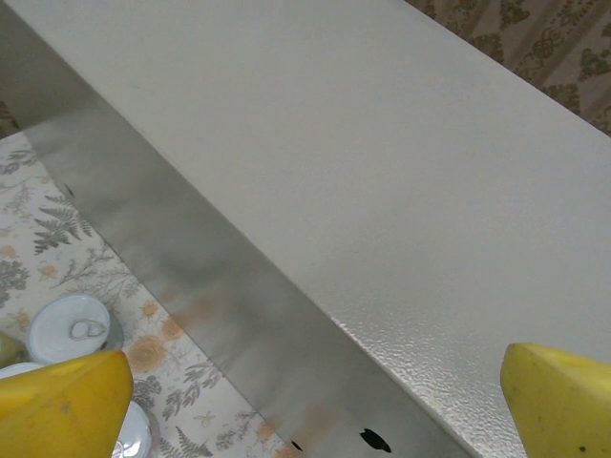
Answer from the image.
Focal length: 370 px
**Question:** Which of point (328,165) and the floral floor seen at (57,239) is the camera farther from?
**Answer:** the floral floor seen at (57,239)

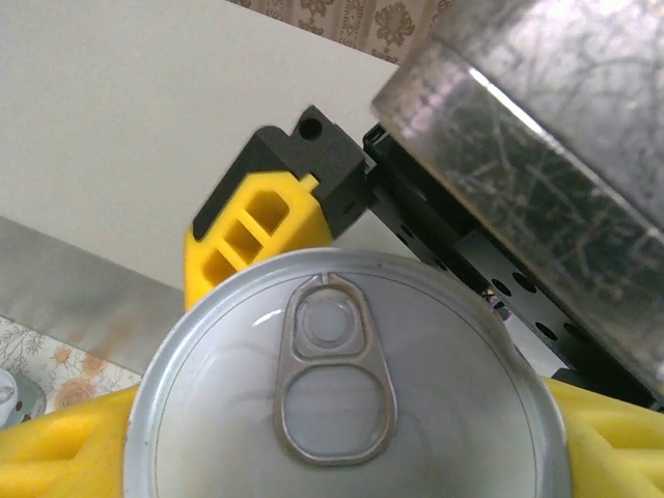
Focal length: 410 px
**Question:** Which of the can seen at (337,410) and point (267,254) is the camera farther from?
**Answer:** point (267,254)

